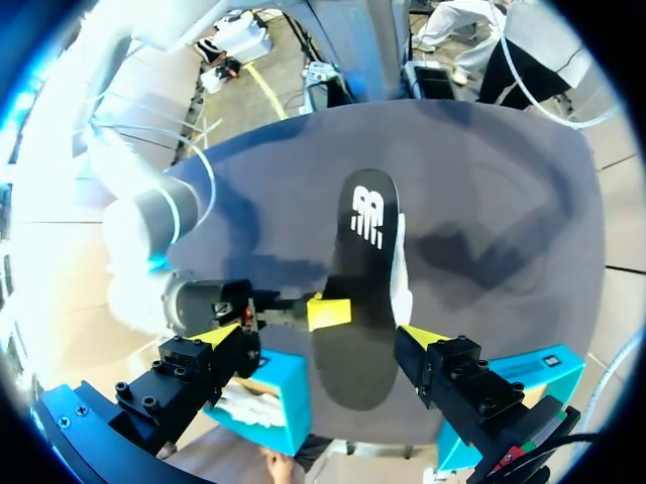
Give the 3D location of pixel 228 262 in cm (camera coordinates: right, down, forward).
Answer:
(-26.9, 4.6, 58.2)

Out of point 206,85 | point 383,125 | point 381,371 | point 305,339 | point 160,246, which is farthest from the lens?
point 206,85

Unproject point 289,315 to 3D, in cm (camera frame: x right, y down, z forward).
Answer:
(-2.8, 5.9, 17.7)

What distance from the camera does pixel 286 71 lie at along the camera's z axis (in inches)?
54.36

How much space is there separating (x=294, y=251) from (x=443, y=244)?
0.339 metres

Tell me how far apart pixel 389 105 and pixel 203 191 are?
0.614 metres

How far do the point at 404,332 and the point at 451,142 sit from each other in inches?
18.47

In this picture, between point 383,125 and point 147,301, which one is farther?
point 383,125

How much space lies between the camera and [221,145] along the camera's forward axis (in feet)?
1.940

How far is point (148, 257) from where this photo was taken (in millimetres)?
221

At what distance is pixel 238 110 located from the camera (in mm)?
1530

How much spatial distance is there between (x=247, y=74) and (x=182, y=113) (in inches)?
33.42

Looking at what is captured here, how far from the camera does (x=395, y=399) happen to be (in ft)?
1.391

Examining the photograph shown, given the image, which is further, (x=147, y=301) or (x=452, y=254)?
(x=452, y=254)

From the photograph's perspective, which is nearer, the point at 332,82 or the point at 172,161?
the point at 332,82

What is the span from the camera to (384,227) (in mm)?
187

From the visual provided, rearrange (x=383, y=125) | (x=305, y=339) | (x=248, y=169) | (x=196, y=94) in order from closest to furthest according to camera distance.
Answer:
1. (x=383, y=125)
2. (x=305, y=339)
3. (x=248, y=169)
4. (x=196, y=94)

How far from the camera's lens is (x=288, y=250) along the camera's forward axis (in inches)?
20.19

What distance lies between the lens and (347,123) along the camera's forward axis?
1.489 feet

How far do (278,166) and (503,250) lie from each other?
1.906ft

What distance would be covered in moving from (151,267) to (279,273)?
32.4cm

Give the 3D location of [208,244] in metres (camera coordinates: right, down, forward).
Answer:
(-0.356, -0.008, 0.611)

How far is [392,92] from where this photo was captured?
0.720 m
